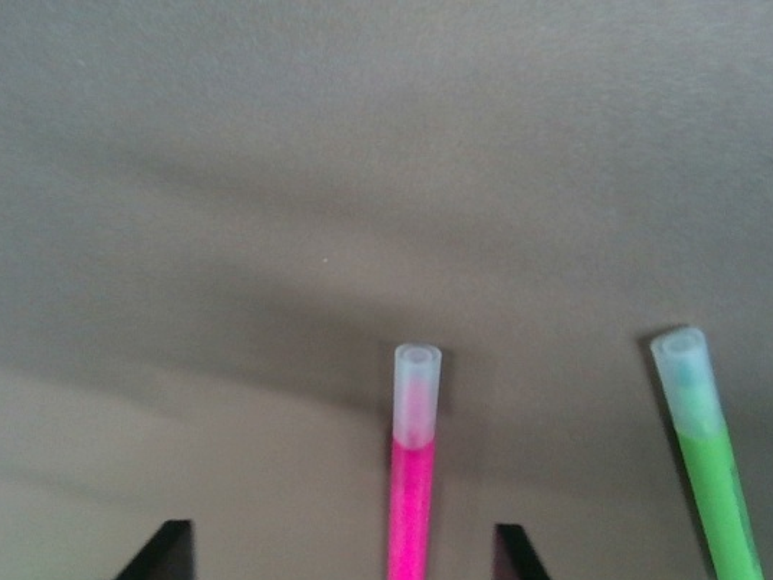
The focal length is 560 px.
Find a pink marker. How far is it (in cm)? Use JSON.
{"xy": [418, 363], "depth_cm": 18.8}
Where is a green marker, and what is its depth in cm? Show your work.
Position in the image: (680, 351)
Endpoints: (690, 478), (734, 465)
Apparent span = √((734 - 690)² + (478 - 465)²) = 46 px
Physical span ≈ 1.5 cm
Distance from the camera = focal length × physical span / apparent span = 560 × 1.5 / 46 = 18.3 cm
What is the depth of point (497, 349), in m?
0.189
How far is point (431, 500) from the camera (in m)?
0.227
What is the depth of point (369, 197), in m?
0.169
